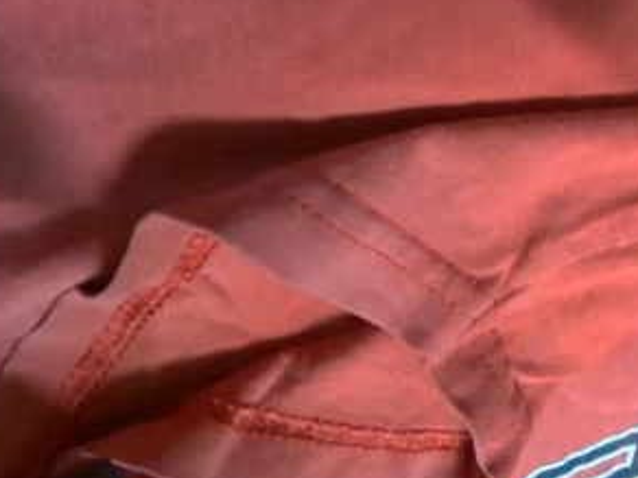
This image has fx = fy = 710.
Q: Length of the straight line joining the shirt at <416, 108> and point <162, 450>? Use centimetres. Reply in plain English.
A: Going straight from the shirt at <416, 108> to point <162, 450> covers 7.9 centimetres.
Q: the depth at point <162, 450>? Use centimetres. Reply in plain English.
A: In camera coordinates, point <162, 450> has a depth of 14.1 centimetres.
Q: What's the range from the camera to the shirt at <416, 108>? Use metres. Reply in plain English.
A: The distance between the lens and the shirt at <416, 108> is 0.126 metres.
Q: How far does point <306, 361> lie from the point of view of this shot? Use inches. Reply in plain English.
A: Seen from the camera, point <306, 361> lies at a depth of 5.7 inches.
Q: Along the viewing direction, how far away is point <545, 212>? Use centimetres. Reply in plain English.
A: Seen from the camera, point <545, 212> lies at a depth of 13.3 centimetres.
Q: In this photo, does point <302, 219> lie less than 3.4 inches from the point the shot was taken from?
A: no
